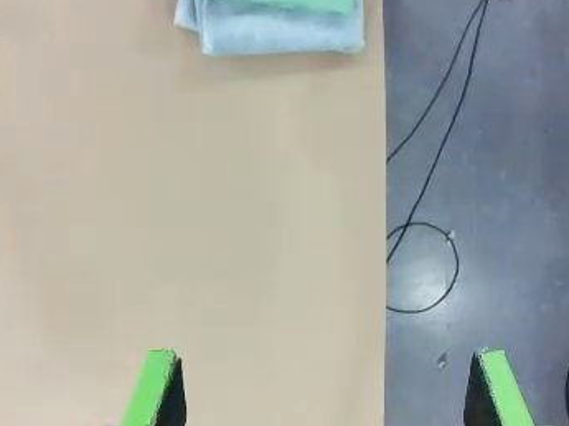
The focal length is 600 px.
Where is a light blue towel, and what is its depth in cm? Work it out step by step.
Pixel: (231, 27)
Edges: (175, 22), (363, 26)
Span in pixels = √((363 - 175)² + (26 - 22)²) = 188 px
Real span ≈ 17.8 cm
Distance = focal length × real span / span in pixels = 600 × 17.8 / 188 = 56.8 cm
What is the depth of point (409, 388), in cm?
152.7
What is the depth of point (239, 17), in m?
0.52
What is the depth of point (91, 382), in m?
0.56
